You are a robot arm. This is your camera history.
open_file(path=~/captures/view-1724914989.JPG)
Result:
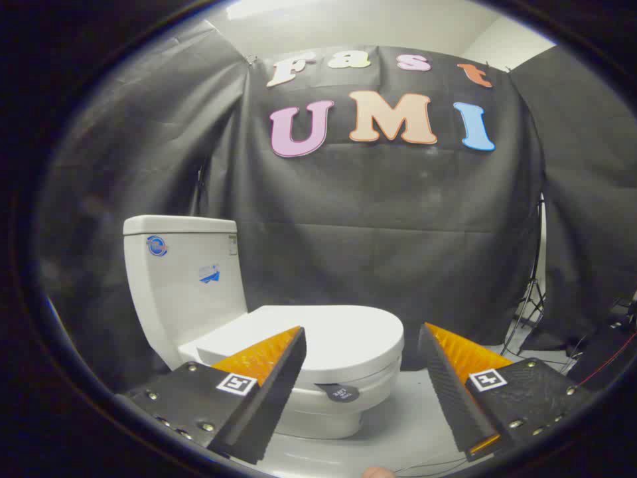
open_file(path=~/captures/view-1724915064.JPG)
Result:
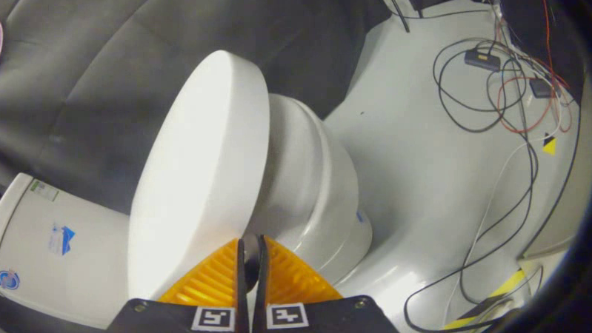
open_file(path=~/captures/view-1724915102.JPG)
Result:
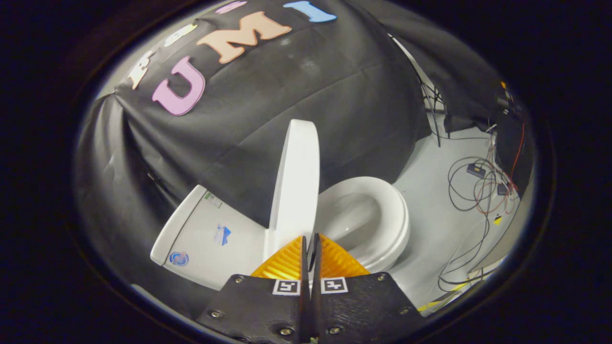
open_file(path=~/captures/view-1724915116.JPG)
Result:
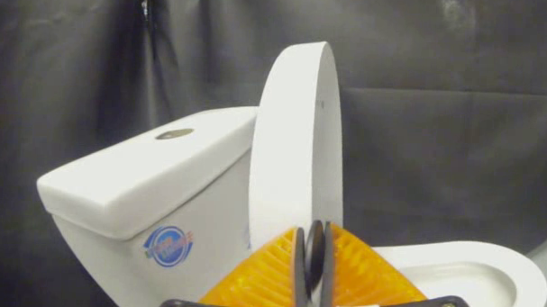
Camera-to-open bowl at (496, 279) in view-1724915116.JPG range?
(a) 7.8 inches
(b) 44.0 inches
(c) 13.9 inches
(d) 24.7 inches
(c) 13.9 inches
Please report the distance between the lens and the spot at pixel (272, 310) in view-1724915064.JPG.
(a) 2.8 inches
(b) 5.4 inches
(a) 2.8 inches
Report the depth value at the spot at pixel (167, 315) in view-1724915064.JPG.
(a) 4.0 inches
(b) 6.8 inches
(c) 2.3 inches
(c) 2.3 inches
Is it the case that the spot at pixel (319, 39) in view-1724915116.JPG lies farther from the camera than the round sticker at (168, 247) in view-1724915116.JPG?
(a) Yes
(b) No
(a) Yes
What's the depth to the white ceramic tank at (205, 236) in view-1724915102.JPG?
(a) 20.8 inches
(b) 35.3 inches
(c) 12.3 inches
(c) 12.3 inches
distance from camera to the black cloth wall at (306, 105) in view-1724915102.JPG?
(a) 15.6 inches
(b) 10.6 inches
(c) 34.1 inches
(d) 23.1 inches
(d) 23.1 inches
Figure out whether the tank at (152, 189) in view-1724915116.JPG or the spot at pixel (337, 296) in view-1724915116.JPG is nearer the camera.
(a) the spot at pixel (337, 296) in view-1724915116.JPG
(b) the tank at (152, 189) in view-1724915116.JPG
(a) the spot at pixel (337, 296) in view-1724915116.JPG
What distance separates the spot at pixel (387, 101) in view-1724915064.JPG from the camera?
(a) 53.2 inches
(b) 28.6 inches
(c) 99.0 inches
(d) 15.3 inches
(b) 28.6 inches
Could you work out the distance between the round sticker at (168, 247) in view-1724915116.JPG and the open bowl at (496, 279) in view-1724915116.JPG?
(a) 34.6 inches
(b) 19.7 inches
(b) 19.7 inches
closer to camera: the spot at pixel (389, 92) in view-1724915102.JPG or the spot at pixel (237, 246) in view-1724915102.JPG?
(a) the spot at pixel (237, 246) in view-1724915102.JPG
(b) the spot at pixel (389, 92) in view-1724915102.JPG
(a) the spot at pixel (237, 246) in view-1724915102.JPG
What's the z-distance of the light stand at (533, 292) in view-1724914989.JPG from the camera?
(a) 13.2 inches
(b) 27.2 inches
(b) 27.2 inches
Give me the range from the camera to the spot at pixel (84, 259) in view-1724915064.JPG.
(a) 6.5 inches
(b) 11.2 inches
(b) 11.2 inches
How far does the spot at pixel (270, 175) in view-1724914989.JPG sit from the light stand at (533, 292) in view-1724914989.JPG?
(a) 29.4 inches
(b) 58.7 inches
(b) 58.7 inches
